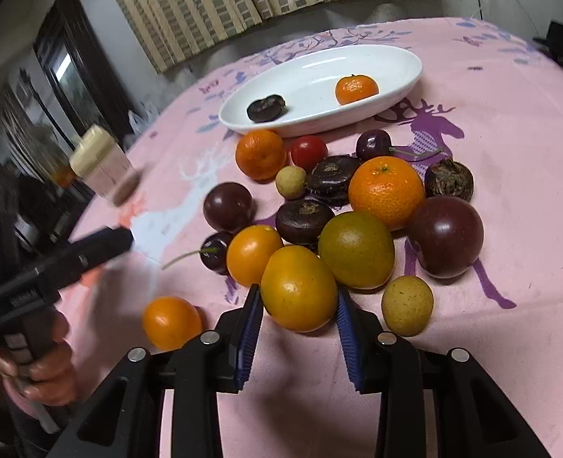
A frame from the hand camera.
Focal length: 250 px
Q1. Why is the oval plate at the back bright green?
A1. The oval plate isn't green; it's white.

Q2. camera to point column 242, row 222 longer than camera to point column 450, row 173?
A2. Yes.

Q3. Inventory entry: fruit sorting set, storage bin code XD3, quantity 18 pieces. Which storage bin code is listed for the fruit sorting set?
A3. The fruit sorting set is listed under storage bin code XD3.

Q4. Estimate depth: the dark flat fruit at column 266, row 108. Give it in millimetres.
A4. About 256 millimeters.

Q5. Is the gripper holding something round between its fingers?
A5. Yes, a round orange-yellow fruit.

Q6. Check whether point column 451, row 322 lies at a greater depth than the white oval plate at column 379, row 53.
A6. No.

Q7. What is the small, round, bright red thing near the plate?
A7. It looks like a cherry tomato.

